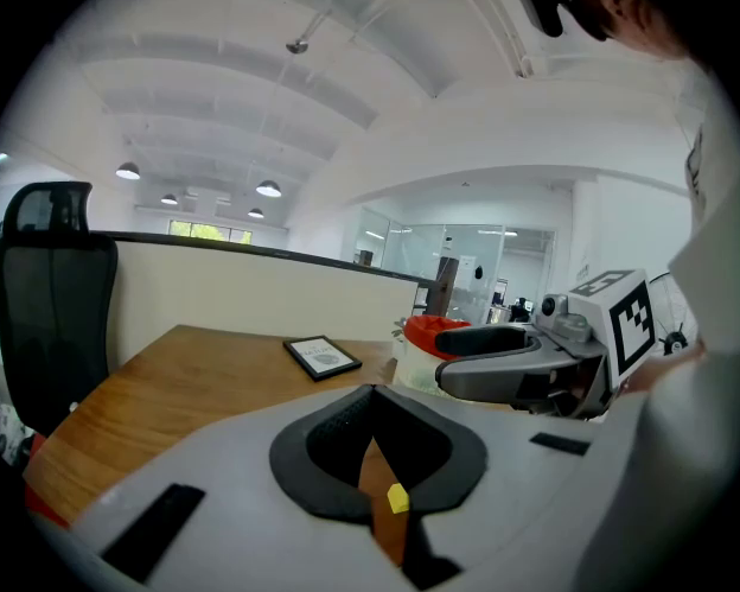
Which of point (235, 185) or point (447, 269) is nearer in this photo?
point (447, 269)

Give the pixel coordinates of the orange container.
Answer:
(438, 331)

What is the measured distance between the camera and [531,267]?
2813 mm

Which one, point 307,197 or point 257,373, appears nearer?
point 257,373

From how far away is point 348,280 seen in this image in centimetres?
84.2

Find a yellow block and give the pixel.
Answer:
[400, 498]

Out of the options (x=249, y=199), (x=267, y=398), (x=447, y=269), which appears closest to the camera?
(x=267, y=398)

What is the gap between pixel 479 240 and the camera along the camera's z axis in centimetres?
302.9

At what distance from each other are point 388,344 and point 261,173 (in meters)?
5.801

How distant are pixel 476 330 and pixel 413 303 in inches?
42.13

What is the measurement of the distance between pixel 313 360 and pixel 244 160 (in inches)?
220.04

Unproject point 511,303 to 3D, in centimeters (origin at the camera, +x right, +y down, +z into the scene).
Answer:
(295.5, 14.9, 314.5)

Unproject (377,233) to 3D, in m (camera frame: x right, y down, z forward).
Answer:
(0.183, -1.516, 4.157)

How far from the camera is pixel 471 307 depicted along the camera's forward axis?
315.9cm

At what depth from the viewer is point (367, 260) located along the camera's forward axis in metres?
2.672

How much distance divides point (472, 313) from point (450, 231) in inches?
69.31

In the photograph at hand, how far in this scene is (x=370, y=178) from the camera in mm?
2555

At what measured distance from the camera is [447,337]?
182 millimetres

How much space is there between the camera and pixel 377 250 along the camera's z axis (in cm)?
428.1
